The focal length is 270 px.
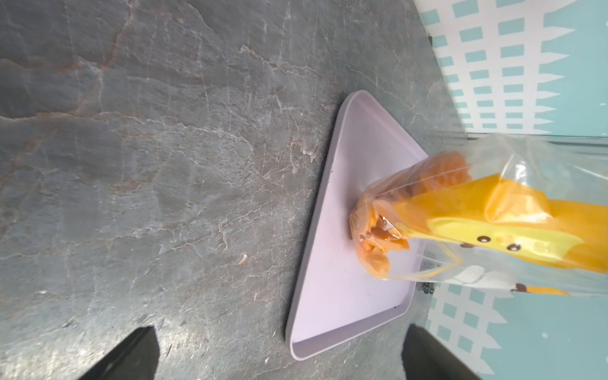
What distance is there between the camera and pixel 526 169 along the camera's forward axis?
7.26 inches

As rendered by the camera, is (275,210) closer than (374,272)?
Yes

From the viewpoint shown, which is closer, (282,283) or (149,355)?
(149,355)

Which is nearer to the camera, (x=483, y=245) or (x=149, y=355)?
(x=149, y=355)

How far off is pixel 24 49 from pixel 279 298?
233mm

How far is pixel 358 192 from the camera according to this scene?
33.2 centimetres

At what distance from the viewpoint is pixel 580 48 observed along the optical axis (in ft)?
1.468

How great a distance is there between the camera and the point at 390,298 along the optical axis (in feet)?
1.603

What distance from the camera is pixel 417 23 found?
38.4cm

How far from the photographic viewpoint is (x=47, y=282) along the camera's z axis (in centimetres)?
11.4

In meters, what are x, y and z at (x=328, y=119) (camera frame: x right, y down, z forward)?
(0.023, -0.064, 0.265)

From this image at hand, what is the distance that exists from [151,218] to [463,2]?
488mm

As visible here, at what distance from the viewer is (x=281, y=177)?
228mm

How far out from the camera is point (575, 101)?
57.3 cm

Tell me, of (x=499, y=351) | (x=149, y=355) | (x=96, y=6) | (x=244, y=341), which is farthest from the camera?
(x=499, y=351)

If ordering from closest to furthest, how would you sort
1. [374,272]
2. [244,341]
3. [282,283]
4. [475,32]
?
[244,341] → [282,283] → [374,272] → [475,32]

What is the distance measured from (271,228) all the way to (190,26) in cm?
14.9

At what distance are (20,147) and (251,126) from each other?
126mm

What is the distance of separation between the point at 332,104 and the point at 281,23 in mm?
88

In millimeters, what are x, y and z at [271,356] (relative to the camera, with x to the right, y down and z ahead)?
(-32, 153, 258)

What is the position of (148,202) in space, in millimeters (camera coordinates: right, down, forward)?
(-89, 6, 145)

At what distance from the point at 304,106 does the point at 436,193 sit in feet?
0.404

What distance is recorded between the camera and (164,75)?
14.1 cm
